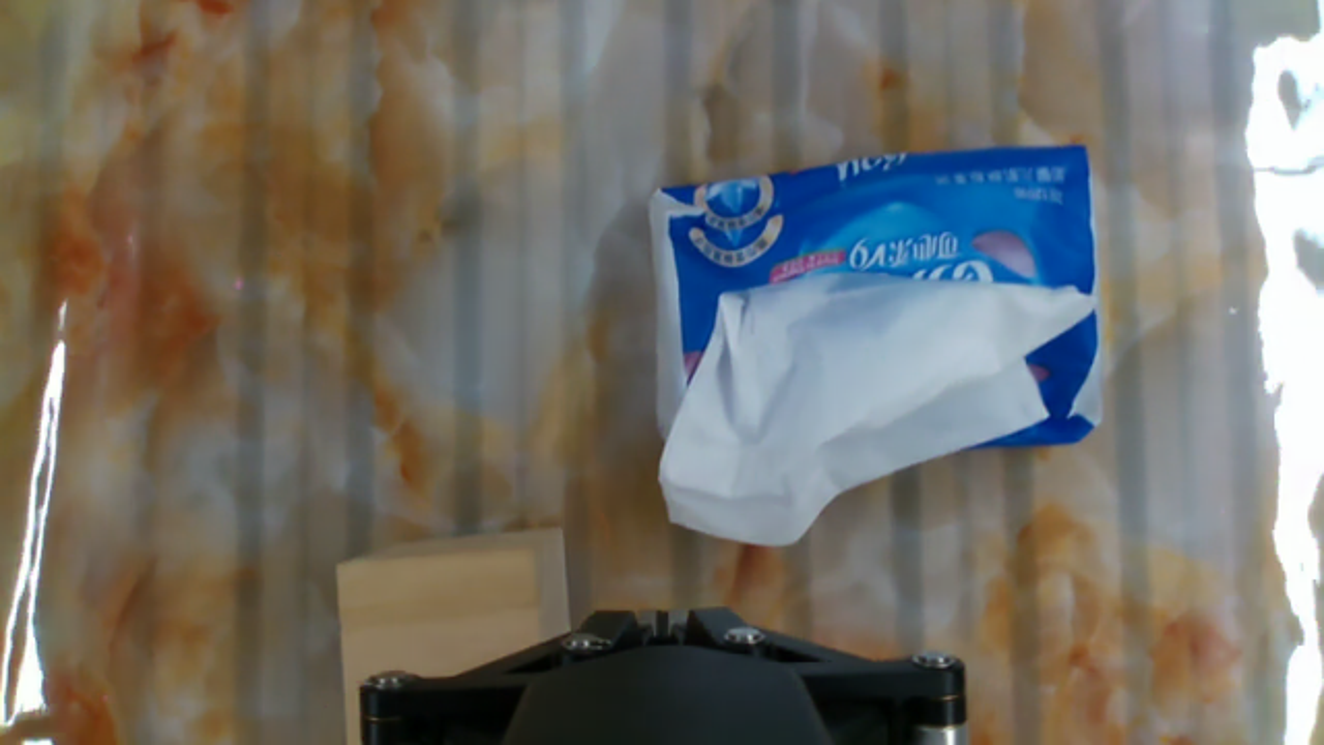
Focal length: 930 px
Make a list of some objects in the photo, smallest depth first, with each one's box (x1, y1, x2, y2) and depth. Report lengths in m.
light wooden block: [337, 530, 569, 745], 0.284 m
blue tissue pack: [650, 147, 1103, 445], 0.293 m

